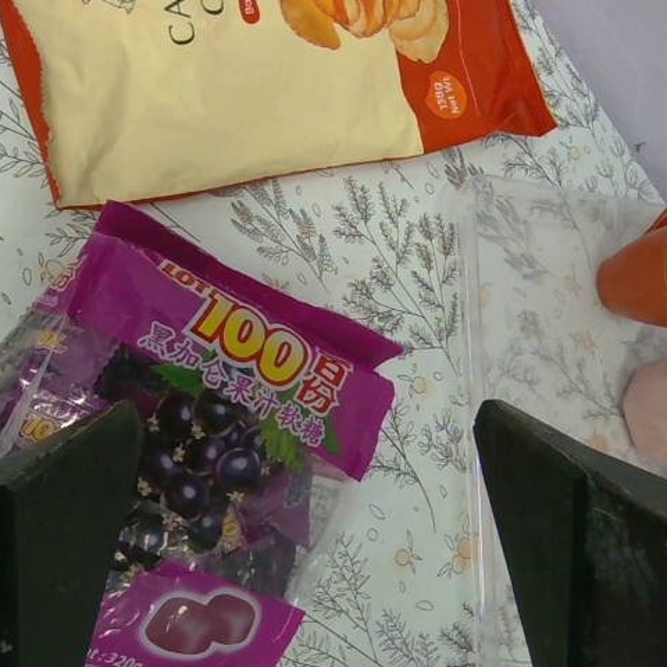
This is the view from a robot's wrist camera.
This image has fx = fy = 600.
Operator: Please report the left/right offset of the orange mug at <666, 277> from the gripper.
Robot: right 204 mm
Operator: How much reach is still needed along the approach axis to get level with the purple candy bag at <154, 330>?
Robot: 41 mm
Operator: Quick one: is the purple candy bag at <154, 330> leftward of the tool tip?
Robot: yes
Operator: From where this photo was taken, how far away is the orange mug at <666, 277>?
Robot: 341 mm
